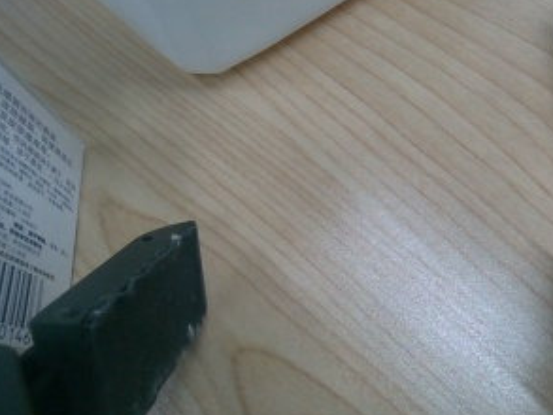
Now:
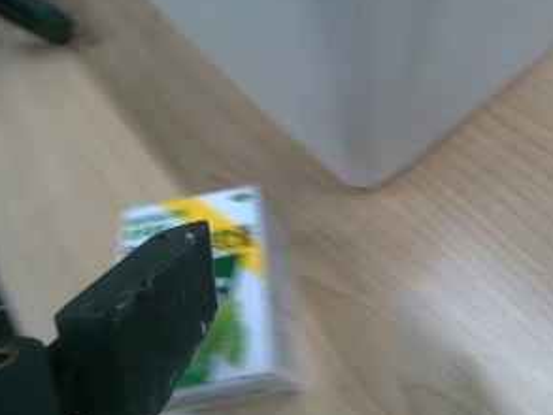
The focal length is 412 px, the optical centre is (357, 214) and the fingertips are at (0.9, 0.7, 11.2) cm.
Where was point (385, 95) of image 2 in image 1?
out of view
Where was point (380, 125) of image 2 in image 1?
out of view
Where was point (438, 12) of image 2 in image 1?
out of view
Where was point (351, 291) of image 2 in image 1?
[171, 214]
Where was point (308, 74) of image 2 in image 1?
out of view
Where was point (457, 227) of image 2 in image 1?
[337, 127]
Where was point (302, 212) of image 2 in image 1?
[118, 110]
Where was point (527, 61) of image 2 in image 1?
out of view
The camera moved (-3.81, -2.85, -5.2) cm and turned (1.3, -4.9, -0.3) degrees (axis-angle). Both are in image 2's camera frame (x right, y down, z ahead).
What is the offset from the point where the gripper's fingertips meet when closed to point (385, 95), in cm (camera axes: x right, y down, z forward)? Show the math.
In image 1: out of view, so can't triangulate
Depth ≈ 13.4 cm
Right of the camera = (x - centre x) × depth / focal length = (385 - 357) × 13.4 / 412 = 0.9 cm
Down from the camera = (y - centre y) × depth / focal length = (95 - 214) × 13.4 / 412 = -3.9 cm
From the fingertips = (right, down, depth) - fingertips = (0.9, -3.9, 13.4) - (0.9, 0.7, 11.2) = (0.0, -4.6, 2.2) cm
If I closed now, would that point be between the fingertips? no
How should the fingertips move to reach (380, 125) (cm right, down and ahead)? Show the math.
In image 1: out of view, so can't triangulate
Depth ≈ 14.5 cm
Right of the camera = (x - centre x) × depth / focal length = (380 - 357) × 14.5 / 412 = 0.8 cm
Down from the camera = (y - centre y) × depth / focal length = (125 - 214) × 14.5 / 412 = -3.1 cm
From the fingertips = (right, down, depth) - fingertips = (0.8, -3.1, 14.5) - (0.9, 0.7, 11.2) = (-0.1, -3.8, 3.3) cm
If I closed now, would that point be between the fingertips? no
